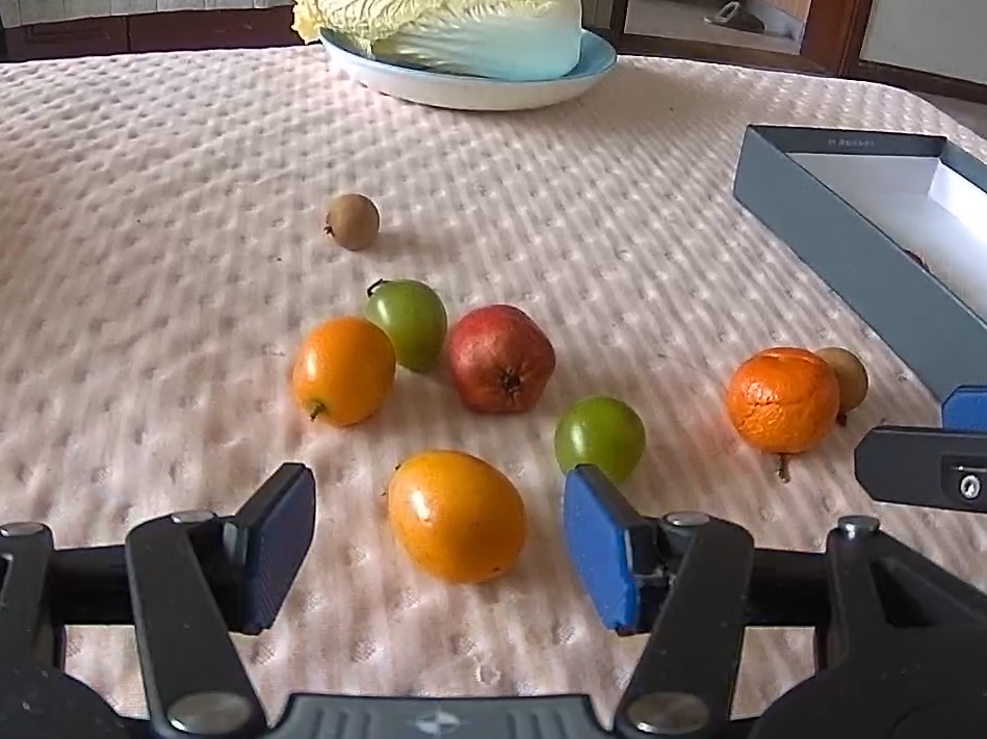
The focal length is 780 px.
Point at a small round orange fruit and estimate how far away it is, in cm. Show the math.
Location: (457, 519)
Endpoints: (389, 484), (521, 550)
Size in pixels = √((521 - 389)² + (550 - 484)²) = 148 px
Real size ≈ 3.8 cm
Depth = focal length · real size / size in pixels = 780 · 3.8 / 148 = 20.0 cm
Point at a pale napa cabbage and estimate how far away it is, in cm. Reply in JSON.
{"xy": [469, 17], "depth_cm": 47.3}
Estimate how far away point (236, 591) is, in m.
0.10
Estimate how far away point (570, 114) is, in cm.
48.5
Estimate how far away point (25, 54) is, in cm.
164.3
